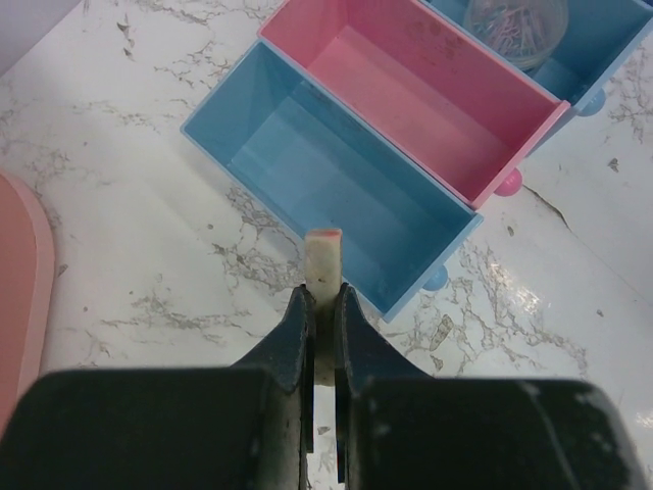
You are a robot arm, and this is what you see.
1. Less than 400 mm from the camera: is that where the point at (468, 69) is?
yes
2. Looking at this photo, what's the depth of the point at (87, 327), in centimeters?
30.6 cm
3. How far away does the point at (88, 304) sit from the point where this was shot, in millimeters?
308 mm
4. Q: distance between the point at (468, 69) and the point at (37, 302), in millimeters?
335 mm
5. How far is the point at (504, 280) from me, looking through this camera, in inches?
10.8 in
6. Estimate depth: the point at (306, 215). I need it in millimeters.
292 mm
